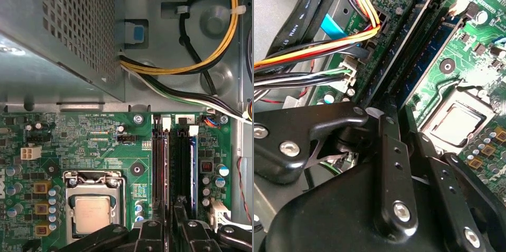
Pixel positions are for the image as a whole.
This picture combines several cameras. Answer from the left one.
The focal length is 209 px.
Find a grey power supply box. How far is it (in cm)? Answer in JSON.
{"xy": [51, 47], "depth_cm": 6.0}
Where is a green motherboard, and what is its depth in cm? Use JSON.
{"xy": [93, 132], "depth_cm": 18.0}
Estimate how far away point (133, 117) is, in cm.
17.9
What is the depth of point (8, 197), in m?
0.18
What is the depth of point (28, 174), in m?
0.18
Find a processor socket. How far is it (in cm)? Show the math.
Location: (91, 207)
Opposite edges: (65, 207), (125, 204)
Size in pixels = sqrt((125 - 65)^2 + (207 - 204)^2) = 60 px
True size: about 5.1 cm
Depth = focal length * true size / size in pixels = 209 * 5.1 / 60 = 17.8 cm
